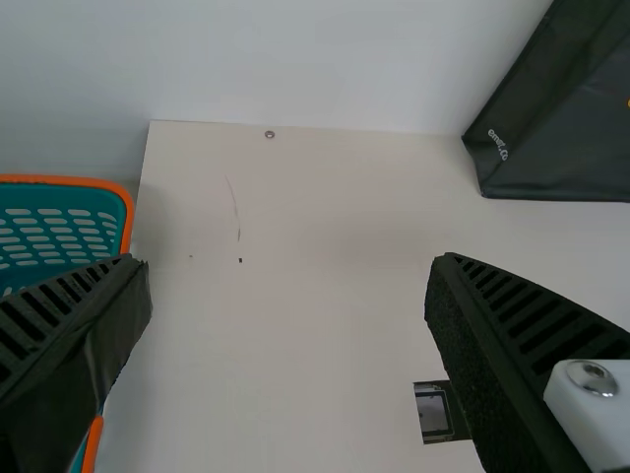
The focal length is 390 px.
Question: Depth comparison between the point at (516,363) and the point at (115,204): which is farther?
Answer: The point at (115,204).

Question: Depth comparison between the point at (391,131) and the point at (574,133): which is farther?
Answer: The point at (391,131).

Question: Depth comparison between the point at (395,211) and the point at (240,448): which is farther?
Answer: The point at (395,211).

